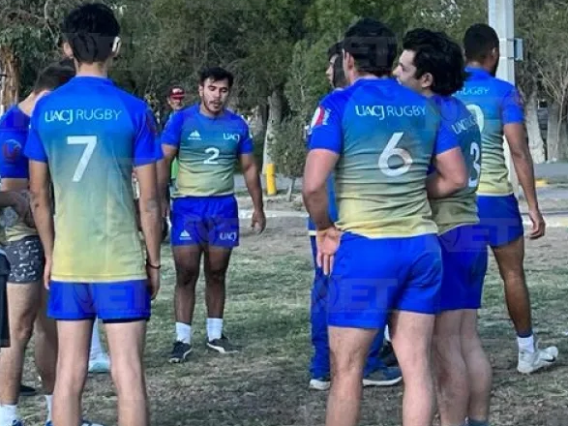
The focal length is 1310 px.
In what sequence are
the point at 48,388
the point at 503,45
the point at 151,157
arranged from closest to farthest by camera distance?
the point at 151,157 → the point at 48,388 → the point at 503,45

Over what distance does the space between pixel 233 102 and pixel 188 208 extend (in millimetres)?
28248

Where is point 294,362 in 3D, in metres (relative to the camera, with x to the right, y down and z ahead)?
(0.07, 0.99, 8.76)

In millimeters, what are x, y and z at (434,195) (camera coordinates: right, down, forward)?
(638, -76, 5533)

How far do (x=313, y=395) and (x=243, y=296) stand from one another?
4.39 meters

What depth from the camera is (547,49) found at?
3864 cm

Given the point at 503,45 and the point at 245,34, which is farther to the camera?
the point at 245,34

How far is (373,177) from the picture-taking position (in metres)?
5.32

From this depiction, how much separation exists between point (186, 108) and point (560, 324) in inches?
126

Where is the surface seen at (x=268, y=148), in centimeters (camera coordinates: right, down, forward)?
(-35, -144, 2917)

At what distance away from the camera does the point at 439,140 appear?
5.46 m

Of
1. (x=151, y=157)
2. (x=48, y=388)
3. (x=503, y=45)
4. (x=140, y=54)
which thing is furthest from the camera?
(x=140, y=54)

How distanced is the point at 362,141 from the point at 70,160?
1.19 m

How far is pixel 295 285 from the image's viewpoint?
1277 centimetres

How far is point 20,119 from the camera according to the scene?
274 inches

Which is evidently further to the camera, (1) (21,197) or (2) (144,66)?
(2) (144,66)

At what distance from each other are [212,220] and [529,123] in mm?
31634

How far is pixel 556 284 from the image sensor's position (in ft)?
39.7

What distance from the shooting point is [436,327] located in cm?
583

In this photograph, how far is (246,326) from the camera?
33.8 feet

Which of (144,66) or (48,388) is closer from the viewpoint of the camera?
(48,388)

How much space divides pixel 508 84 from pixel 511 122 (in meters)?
0.22

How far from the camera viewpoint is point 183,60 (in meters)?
36.0
